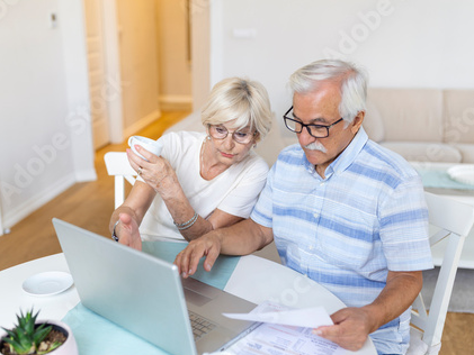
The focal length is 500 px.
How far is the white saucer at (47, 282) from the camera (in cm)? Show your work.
Opposite edges: (22, 286), (73, 281)
Actual size ≈ 12.7 cm
Size in pixels = √((73 - 22)² + (286 - 281)²) = 51 px
Depth = focal length · actual size / size in pixels = 500 · 12.7 / 51 = 124.5 cm
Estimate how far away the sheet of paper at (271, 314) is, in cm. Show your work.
Opposite edges: (222, 313), (332, 320)
Actual size ≈ 20.8 cm
Size in pixels = √((332 - 222)² + (320 - 313)²) = 110 px
Depth = focal length · actual size / size in pixels = 500 · 20.8 / 110 = 94.5 cm
